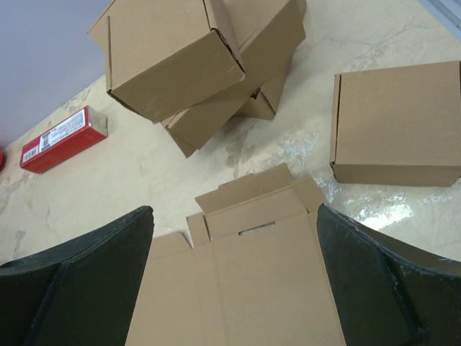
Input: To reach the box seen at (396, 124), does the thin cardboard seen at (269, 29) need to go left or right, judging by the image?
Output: right
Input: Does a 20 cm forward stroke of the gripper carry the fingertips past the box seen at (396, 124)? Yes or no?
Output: Yes
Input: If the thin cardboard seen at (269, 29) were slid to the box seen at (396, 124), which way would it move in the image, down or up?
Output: down
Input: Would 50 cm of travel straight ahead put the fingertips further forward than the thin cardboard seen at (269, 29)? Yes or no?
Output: Yes
